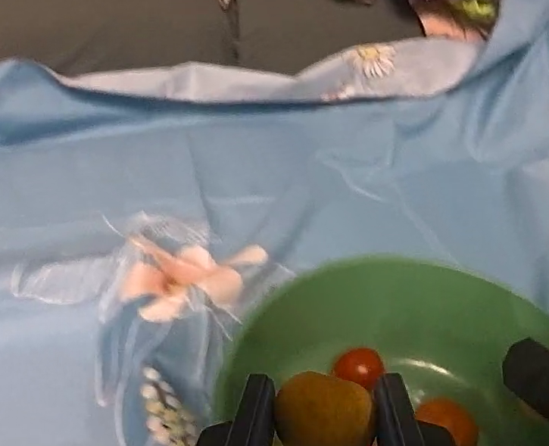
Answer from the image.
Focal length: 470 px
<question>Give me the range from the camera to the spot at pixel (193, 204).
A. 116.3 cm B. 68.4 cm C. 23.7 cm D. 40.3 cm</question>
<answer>D. 40.3 cm</answer>
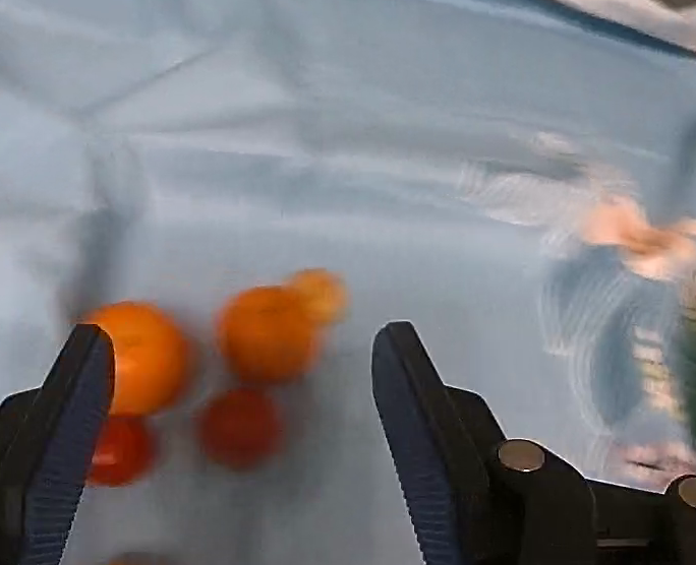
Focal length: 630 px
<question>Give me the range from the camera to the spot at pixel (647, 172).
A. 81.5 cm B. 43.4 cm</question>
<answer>B. 43.4 cm</answer>
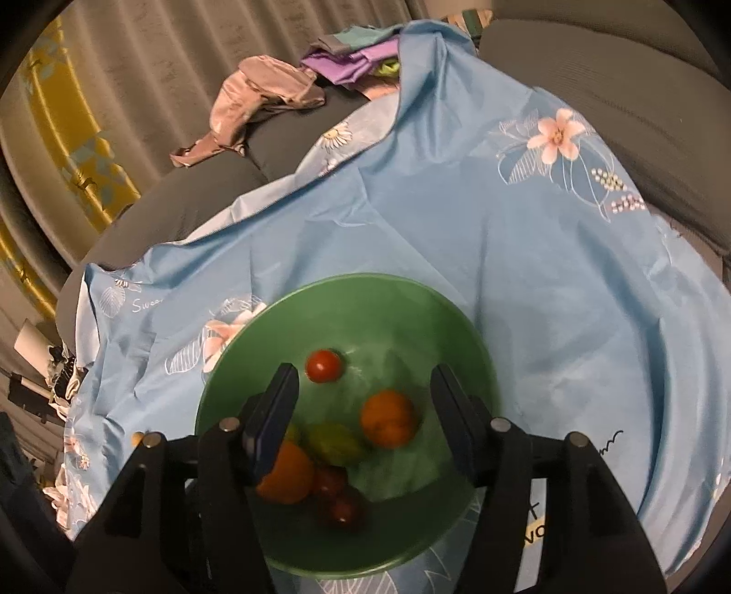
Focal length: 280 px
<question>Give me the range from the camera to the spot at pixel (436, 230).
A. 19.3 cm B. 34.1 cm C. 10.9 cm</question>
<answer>B. 34.1 cm</answer>
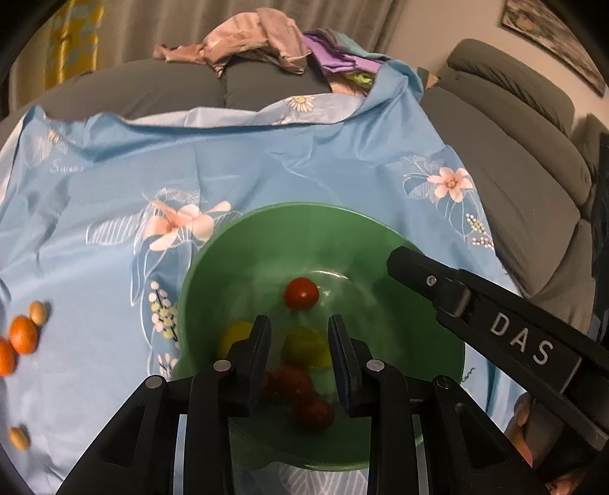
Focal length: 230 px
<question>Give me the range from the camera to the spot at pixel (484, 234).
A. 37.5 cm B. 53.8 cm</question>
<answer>A. 37.5 cm</answer>
